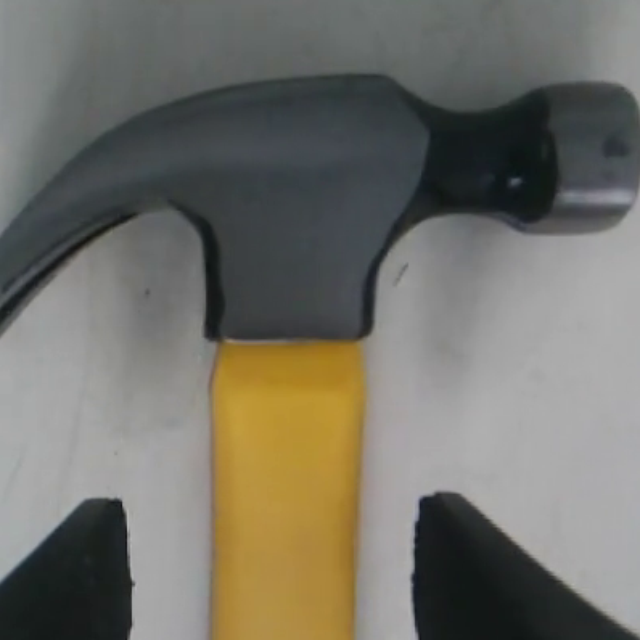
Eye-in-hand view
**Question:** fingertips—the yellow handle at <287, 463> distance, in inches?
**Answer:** 0.5 in

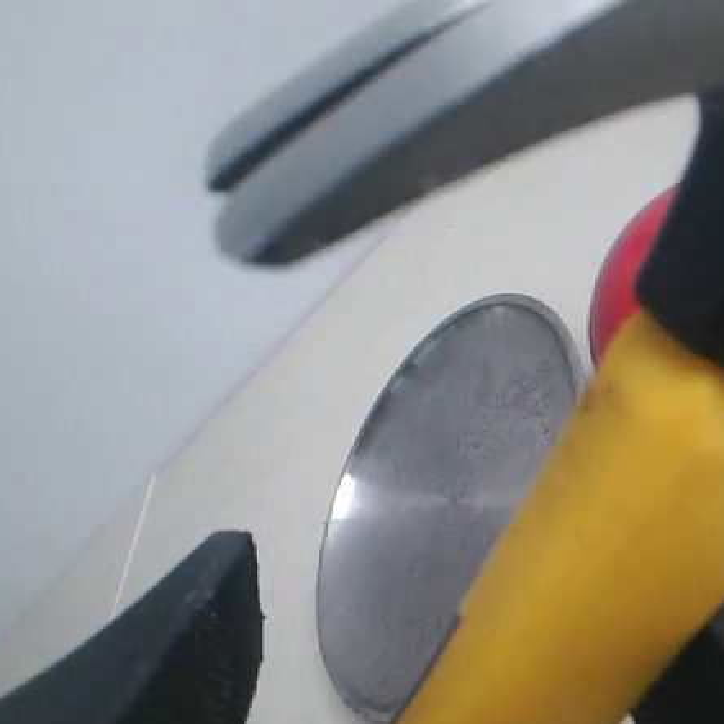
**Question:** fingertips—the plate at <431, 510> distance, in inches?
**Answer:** 10.9 in

